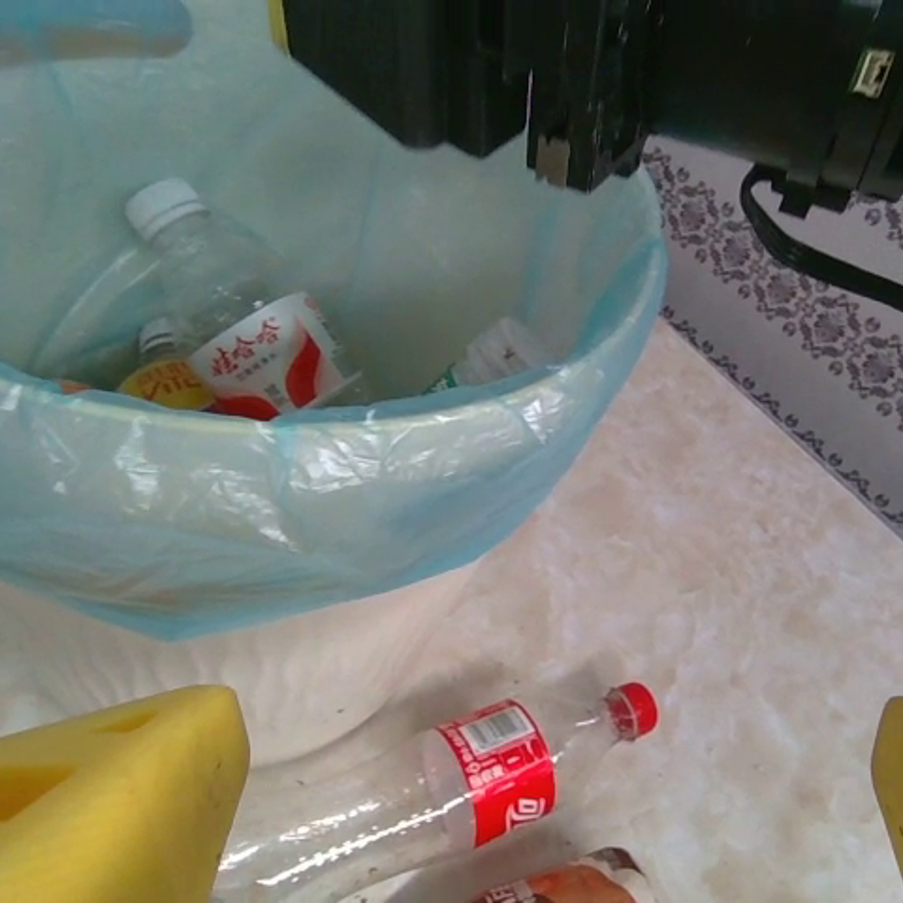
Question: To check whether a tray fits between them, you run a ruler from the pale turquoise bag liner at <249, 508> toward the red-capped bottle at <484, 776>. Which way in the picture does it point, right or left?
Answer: Right.

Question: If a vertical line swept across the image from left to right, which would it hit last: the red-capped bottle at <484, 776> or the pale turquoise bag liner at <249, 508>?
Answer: The red-capped bottle.

